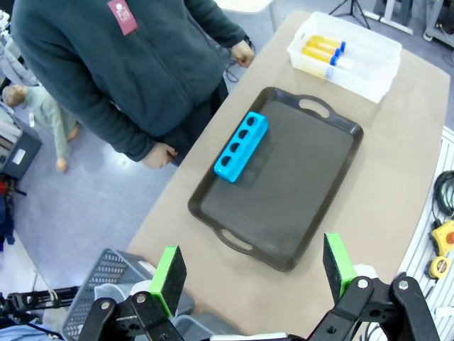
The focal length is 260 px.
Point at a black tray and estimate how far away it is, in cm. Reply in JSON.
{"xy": [301, 188], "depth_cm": 57.7}
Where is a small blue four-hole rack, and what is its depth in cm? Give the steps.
Position in the image: (241, 145)
Edge pixels: (222, 178), (261, 114)
Size in the image = √((261 - 222)² + (178 - 114)²) = 75 px
Real size ≈ 17.7 cm
Depth = focal length · real size / size in the image = 260 · 17.7 / 75 = 61.4 cm
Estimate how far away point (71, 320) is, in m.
0.48
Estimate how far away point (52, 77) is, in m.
0.43
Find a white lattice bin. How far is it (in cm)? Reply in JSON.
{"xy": [368, 60], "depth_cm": 64.7}
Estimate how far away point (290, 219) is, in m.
0.56
